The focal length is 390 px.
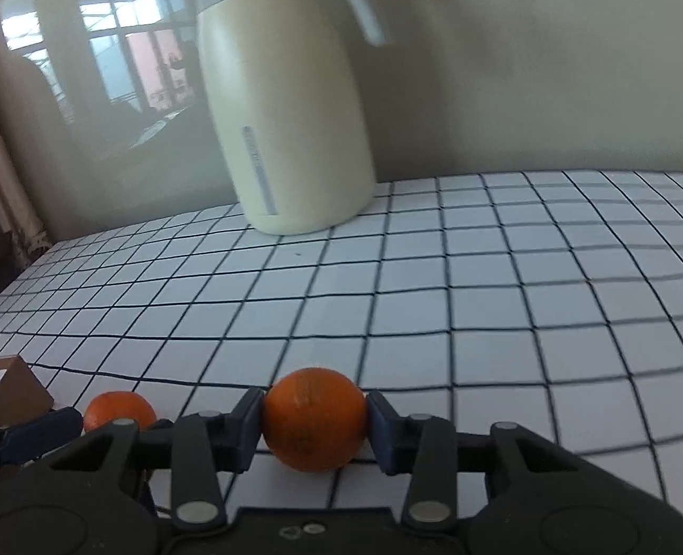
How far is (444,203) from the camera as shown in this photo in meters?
0.35

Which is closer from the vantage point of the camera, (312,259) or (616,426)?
(616,426)

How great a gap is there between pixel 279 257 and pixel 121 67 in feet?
1.22

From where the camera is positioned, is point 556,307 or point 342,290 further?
point 342,290

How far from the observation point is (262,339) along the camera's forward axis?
0.24 meters

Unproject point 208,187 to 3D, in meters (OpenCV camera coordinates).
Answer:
(-0.175, -0.122, 0.495)

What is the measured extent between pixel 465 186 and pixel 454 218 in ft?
0.24

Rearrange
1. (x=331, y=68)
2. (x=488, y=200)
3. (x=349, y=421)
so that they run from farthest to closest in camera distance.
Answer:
(x=488, y=200) > (x=331, y=68) > (x=349, y=421)

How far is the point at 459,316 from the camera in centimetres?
22.0

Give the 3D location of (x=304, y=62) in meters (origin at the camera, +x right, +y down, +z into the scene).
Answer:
(-0.027, -0.171, 0.279)

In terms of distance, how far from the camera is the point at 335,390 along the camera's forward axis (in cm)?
12.1

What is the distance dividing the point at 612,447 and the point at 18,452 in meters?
0.26

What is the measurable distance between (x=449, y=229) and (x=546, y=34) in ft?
0.85

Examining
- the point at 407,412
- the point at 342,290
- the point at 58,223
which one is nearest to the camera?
the point at 407,412

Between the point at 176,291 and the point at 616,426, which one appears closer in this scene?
the point at 616,426

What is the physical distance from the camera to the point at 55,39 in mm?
392

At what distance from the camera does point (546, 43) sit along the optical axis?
0.32 metres

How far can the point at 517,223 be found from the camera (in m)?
0.29

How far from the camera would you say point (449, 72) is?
36.7cm

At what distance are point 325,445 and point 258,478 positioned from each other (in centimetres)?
6.2

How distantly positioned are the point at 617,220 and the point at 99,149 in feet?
2.11

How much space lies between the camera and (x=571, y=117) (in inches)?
14.12

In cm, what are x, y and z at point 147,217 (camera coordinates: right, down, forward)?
(-28.9, -9.4, 53.8)
